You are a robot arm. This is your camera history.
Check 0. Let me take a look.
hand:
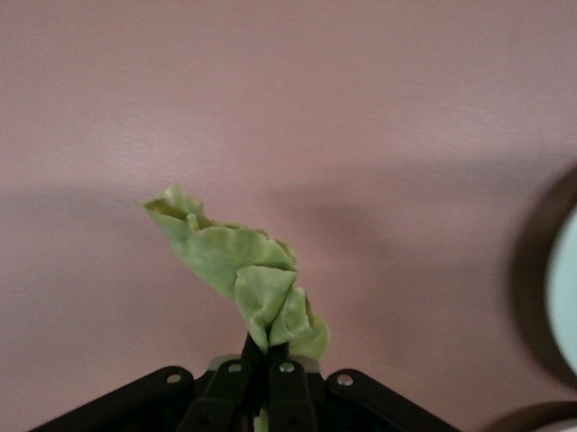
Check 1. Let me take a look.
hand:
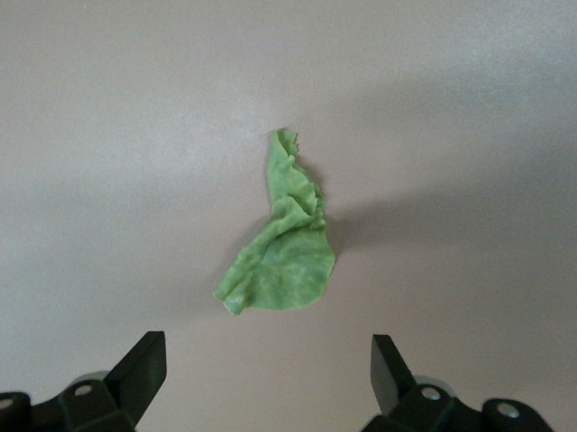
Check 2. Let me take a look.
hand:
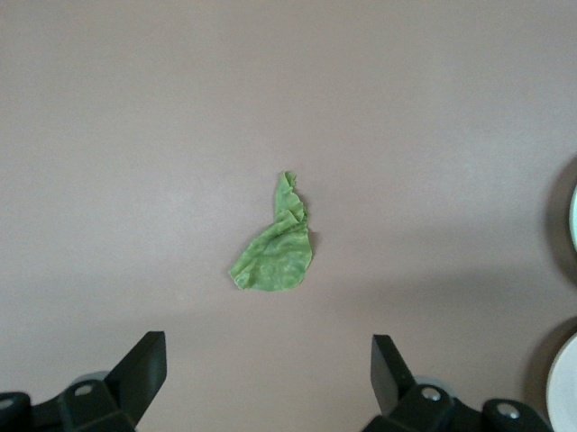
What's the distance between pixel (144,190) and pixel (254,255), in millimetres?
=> approx. 163mm
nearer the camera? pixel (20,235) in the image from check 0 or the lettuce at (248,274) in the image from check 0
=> the lettuce at (248,274) in the image from check 0
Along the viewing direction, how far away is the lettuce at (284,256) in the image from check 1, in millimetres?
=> approx. 275mm
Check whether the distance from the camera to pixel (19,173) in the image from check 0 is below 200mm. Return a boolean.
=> false
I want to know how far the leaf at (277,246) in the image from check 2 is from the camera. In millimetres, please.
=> approx. 419mm
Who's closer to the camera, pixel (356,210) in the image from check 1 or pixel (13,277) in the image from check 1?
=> pixel (356,210) in the image from check 1
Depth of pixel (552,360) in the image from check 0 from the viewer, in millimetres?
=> approx. 262mm
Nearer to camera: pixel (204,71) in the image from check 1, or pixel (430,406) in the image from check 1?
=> pixel (430,406) in the image from check 1
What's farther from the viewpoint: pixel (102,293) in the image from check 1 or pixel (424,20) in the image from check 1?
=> pixel (102,293) in the image from check 1
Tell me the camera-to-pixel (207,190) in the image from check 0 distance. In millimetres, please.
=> approx. 257mm
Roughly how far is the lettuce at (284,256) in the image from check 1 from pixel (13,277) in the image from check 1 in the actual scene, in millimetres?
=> approx. 248mm
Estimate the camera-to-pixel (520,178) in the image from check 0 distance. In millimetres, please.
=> approx. 244mm
